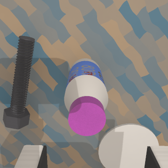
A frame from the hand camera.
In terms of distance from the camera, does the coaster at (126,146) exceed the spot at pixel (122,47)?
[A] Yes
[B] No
[A] Yes
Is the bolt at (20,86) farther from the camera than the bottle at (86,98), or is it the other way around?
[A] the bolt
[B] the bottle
[A] the bolt
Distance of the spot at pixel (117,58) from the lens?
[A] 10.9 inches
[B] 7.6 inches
[A] 10.9 inches
